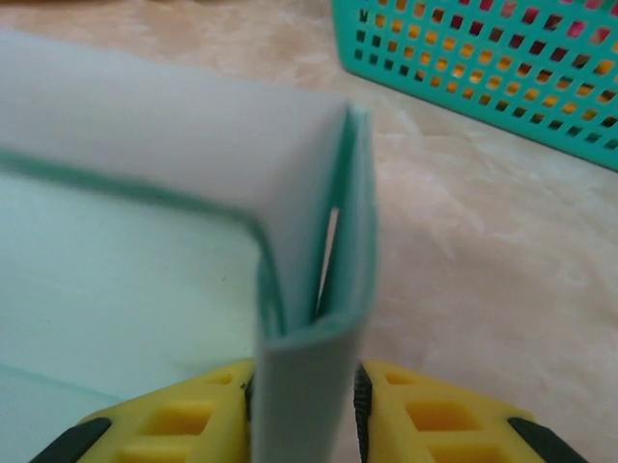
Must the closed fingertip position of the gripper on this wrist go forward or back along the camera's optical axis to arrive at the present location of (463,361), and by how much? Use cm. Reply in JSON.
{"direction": "forward", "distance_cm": 6.0}

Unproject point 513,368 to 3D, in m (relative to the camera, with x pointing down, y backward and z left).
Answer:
(0.054, -0.153, -0.083)

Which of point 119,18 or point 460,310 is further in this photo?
point 119,18

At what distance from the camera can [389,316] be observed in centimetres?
16.2

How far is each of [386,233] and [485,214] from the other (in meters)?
0.058

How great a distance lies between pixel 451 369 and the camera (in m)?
0.151

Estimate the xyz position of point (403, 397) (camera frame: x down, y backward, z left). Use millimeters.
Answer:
(30, -70, -17)

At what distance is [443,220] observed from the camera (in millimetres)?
196

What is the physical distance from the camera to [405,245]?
7.28 inches

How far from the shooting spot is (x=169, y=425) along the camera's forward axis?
0.071m

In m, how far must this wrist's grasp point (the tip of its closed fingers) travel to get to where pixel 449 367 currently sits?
0.082

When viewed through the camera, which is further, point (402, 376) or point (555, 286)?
point (555, 286)

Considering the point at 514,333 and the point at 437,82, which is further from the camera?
the point at 437,82

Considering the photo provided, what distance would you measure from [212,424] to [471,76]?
23.2 cm

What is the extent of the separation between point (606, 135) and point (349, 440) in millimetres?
214

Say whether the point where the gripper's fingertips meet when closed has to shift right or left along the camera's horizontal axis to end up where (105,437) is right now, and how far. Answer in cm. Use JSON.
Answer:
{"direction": "left", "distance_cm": 3.2}

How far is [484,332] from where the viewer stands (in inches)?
6.35

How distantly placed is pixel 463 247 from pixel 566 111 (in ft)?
0.345

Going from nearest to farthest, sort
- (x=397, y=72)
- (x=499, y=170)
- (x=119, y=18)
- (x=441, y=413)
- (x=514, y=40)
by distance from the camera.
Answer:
1. (x=441, y=413)
2. (x=514, y=40)
3. (x=499, y=170)
4. (x=397, y=72)
5. (x=119, y=18)

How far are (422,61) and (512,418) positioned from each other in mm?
219

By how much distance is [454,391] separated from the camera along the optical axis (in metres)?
0.073

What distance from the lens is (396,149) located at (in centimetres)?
22.6

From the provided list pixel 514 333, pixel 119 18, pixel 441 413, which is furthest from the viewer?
pixel 119 18

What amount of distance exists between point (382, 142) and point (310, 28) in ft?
0.463

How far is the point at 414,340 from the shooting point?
15.7cm

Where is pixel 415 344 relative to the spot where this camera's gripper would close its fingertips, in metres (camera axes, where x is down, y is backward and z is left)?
(0.010, -0.062, -0.043)

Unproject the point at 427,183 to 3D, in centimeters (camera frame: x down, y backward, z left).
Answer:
(-2.9, -21.1, -6.6)
